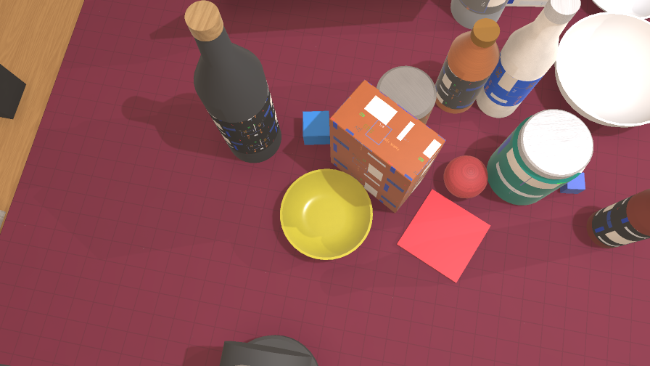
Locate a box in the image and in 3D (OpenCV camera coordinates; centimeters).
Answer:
(381,145), at (6.2, -4.0, 56.3)

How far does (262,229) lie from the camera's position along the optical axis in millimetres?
702

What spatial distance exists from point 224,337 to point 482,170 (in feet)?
1.289

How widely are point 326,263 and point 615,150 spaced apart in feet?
1.411

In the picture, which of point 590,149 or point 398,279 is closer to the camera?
point 590,149

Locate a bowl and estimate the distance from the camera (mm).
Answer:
(606, 69), 749 mm

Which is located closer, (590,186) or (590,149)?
(590,149)

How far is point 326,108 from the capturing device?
747 mm

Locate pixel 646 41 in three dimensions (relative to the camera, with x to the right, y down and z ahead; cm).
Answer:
(44.9, -19.8, 72.5)

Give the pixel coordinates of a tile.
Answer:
[443,235]

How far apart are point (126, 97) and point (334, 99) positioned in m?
0.303

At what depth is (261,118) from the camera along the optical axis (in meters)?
0.605

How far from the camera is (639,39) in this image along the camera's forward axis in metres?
0.729

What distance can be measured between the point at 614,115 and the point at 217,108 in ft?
1.794

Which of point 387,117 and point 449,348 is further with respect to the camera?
point 449,348

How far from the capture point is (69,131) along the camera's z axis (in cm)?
74.6

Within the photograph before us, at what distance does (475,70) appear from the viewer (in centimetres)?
62.3

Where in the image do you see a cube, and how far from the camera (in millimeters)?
[316, 128], 701 millimeters

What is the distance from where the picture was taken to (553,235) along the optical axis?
69.2 cm

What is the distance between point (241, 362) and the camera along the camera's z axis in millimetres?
486

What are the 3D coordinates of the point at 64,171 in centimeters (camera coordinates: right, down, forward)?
(-36.7, -1.7, 73.0)
